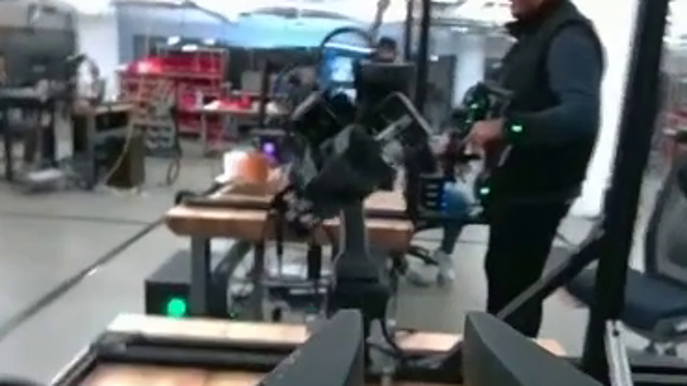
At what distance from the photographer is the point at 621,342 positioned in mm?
821

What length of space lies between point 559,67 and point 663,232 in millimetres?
1328

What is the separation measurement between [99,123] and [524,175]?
16.297 feet

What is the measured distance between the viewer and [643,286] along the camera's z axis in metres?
2.496

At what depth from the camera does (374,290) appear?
0.849 m

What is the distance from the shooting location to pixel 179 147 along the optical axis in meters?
5.886

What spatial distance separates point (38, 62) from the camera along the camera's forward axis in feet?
18.549

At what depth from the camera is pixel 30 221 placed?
5.061 m

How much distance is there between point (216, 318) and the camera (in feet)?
7.435

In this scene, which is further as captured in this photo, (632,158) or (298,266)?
(298,266)

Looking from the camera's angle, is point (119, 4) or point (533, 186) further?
point (119, 4)

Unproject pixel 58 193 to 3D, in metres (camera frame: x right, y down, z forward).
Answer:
(-2.793, 0.019, 6.017)

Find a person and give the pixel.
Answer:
(541, 84)

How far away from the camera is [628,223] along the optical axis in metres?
0.794

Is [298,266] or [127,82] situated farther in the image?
[127,82]

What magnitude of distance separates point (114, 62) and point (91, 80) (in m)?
0.274

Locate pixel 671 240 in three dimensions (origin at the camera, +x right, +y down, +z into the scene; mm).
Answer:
(1512, 218, 2695)

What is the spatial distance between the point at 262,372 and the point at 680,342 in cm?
207.1
